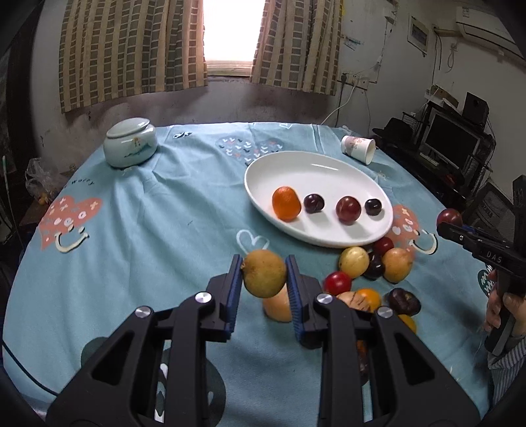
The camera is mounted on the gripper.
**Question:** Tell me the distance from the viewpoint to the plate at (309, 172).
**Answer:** 40.2 centimeters.

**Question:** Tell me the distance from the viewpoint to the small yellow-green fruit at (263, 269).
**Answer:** 10.5 centimeters.

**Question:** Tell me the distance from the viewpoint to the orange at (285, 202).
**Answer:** 26.3 centimeters.

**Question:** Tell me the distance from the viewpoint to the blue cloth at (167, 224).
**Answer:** 25.8 centimeters.

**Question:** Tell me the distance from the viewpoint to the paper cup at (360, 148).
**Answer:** 46.1 centimeters.

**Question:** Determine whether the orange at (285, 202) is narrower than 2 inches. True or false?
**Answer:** True.

